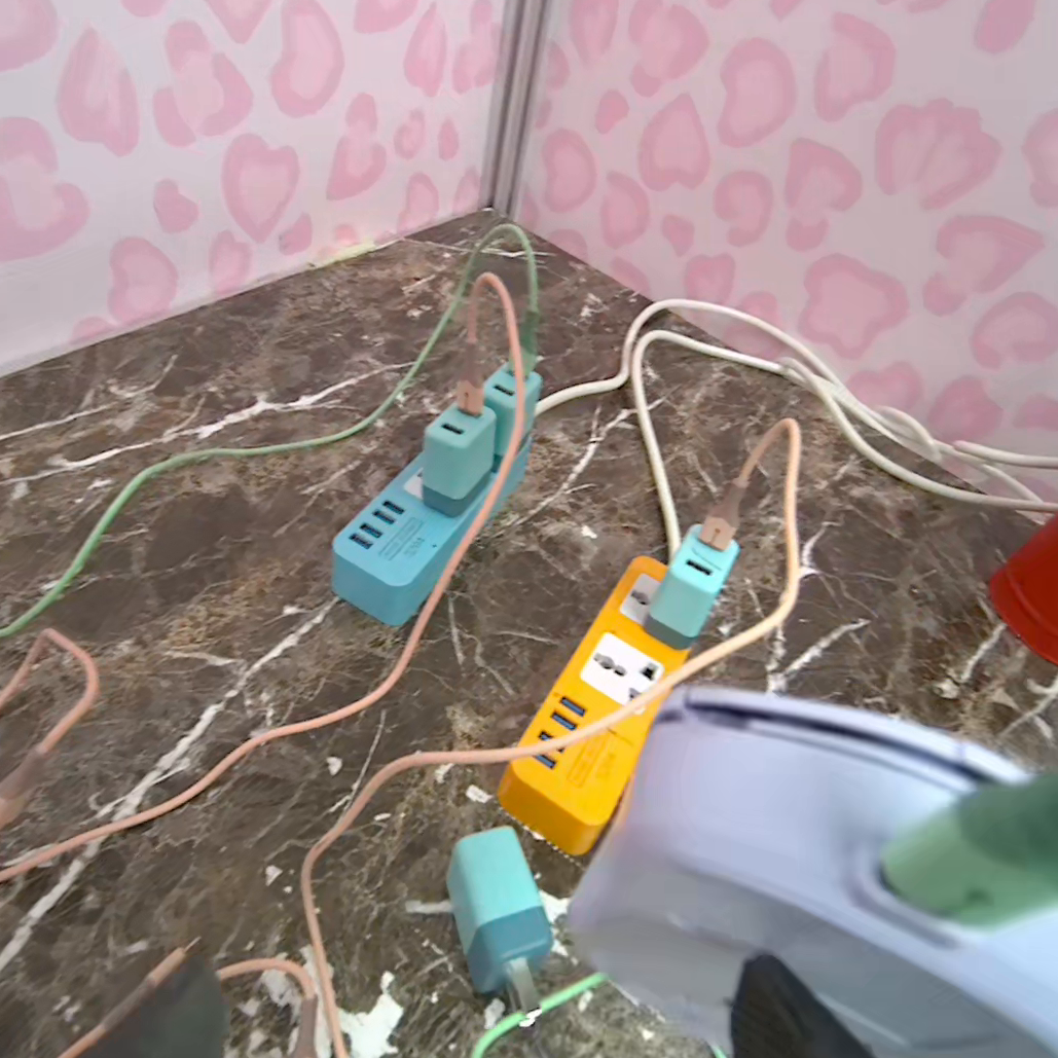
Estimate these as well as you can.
1. What width must the gripper clear to close on the teal adapter located at (490, 881) (metres)? Answer in a sentence.
The real width of the teal adapter located at (490, 881) is roughly 0.033 metres.
2. Along the viewing direction, how far away is the teal adapter located at (490, 881) (metres)? Answer in a sentence.
Measured from the camera, the teal adapter located at (490, 881) is 0.260 metres away.
